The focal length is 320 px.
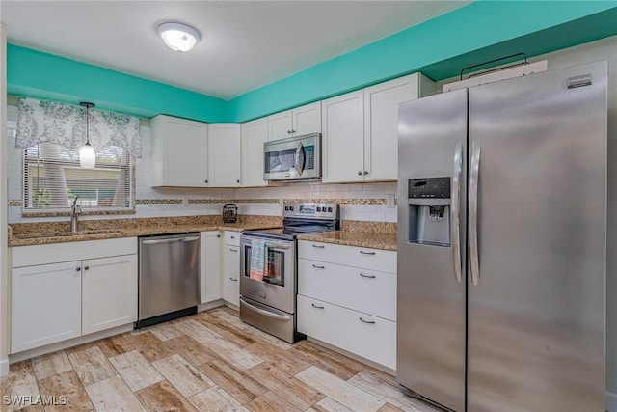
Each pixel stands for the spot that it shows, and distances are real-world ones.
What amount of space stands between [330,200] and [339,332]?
4.37 ft

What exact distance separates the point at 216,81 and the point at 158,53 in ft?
2.40

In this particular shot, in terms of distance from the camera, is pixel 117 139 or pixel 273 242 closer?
pixel 273 242

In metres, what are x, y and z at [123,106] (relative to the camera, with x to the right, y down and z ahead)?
(-1.84, -0.99, 3.15)

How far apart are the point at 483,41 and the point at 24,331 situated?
12.3ft

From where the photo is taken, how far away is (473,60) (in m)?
2.12

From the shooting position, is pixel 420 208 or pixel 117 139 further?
pixel 117 139

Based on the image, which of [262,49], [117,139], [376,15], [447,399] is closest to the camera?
[447,399]

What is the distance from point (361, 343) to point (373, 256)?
2.16 feet

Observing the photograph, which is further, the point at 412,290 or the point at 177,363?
the point at 177,363

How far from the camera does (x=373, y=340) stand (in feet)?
7.34

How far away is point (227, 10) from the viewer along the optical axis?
2.08 meters

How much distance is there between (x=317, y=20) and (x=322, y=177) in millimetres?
1267

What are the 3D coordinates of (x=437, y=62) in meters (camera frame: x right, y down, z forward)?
(0.87, -0.97, 2.14)

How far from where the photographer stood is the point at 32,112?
9.37 ft

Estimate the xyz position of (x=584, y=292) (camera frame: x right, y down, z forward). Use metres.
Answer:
(1.20, 0.38, 1.38)

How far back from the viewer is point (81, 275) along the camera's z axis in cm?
263

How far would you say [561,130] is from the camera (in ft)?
4.69

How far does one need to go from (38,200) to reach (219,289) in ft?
6.27

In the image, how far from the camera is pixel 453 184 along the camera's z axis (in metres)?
1.70

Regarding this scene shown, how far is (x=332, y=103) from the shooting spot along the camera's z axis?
9.39 feet

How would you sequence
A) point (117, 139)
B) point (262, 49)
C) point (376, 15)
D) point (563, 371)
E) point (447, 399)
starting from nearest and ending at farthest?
point (563, 371), point (447, 399), point (376, 15), point (262, 49), point (117, 139)

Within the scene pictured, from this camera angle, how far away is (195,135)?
12.2ft
